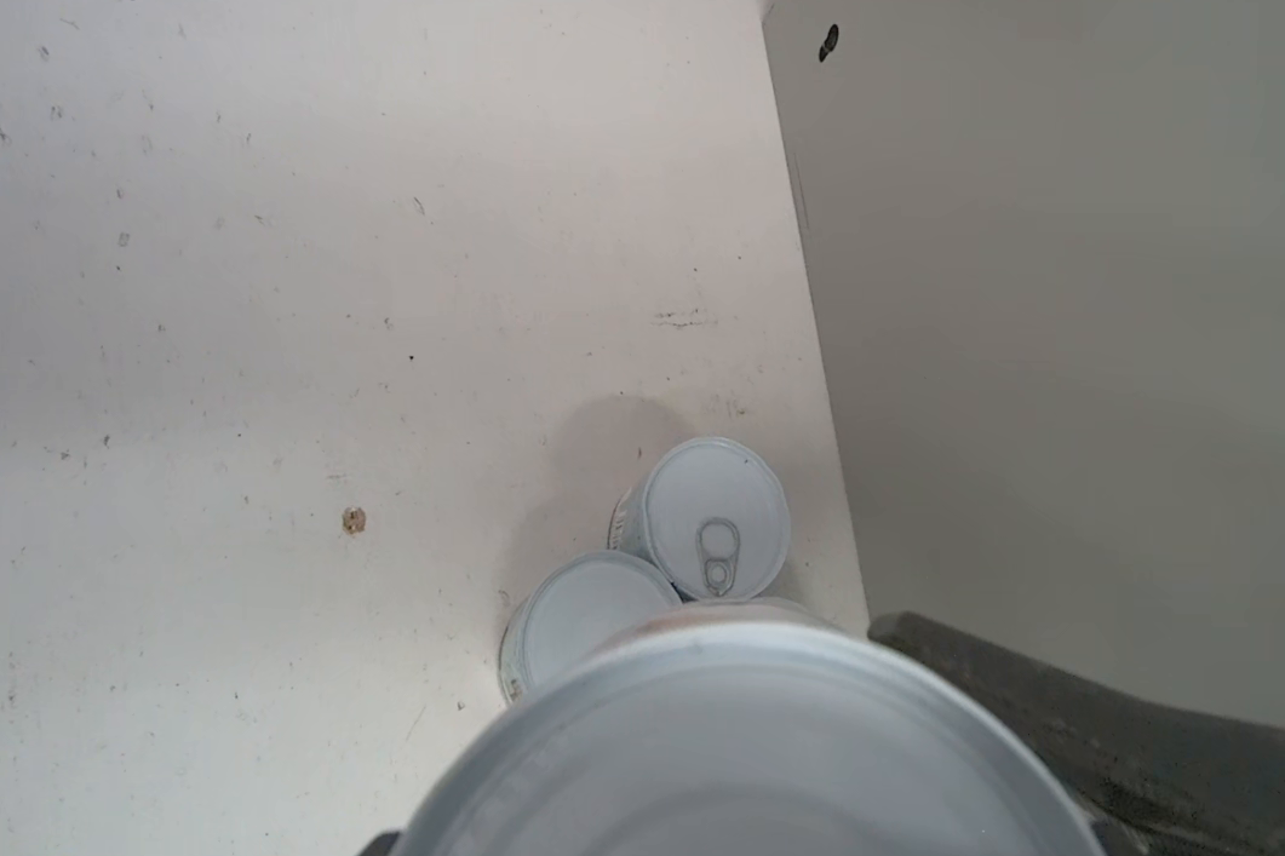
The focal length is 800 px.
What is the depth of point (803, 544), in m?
0.461
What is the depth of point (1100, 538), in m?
0.316
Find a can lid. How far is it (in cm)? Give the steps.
Pixel: (715, 489)
Edge pixels: (646, 518), (789, 518)
Span in the image = 789 − 646 = 143 px
Physical span ≈ 7.1 cm
Distance from the camera = focal length × physical span / span in the image = 800 × 7.1 / 143 = 39.7 cm
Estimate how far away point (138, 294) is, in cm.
37.1
